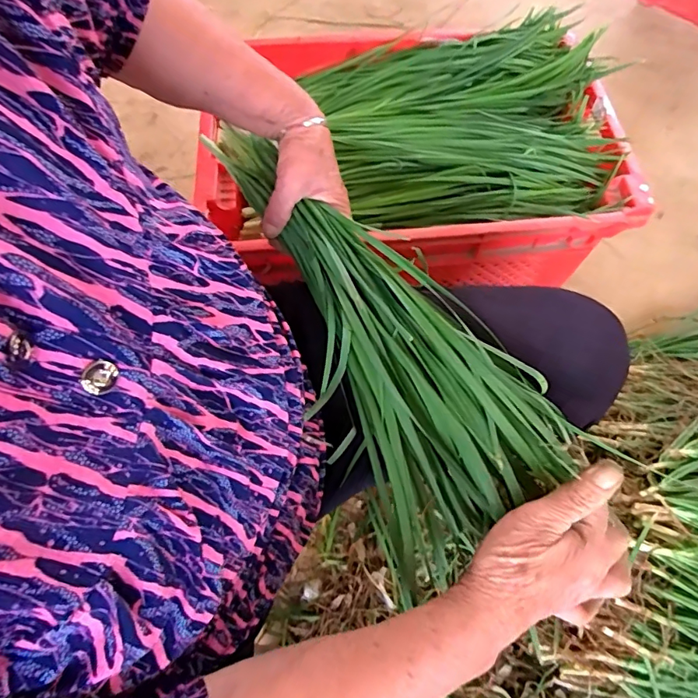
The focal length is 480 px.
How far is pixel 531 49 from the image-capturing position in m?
0.768

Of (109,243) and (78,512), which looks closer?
(78,512)

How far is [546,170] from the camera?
2.273ft

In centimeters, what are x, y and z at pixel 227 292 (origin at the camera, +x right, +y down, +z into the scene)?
(-7.5, -3.6, 30.5)

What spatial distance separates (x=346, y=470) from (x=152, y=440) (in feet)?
0.736

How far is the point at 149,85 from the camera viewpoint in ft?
1.414

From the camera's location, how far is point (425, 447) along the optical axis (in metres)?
0.365

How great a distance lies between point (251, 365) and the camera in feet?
1.025

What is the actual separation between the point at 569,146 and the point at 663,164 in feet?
2.060

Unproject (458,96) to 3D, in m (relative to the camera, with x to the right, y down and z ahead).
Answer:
(0.173, -0.396, 0.741)

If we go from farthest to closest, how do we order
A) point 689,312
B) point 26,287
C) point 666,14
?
point 666,14 → point 689,312 → point 26,287

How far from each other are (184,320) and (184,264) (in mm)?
34

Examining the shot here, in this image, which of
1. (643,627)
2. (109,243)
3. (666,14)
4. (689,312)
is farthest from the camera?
(666,14)

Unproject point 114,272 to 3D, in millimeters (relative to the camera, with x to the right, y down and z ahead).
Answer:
(-109, -36, 232)

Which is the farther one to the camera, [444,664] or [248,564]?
[248,564]

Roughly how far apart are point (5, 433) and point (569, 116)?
81.9 centimetres

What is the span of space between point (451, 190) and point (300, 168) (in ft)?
1.042

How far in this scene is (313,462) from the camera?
376mm

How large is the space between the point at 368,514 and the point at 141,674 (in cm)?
53.6

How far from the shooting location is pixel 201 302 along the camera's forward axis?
280mm

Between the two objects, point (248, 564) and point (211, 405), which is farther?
point (248, 564)

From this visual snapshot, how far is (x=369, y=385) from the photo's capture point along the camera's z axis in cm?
38.7

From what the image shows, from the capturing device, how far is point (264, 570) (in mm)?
344
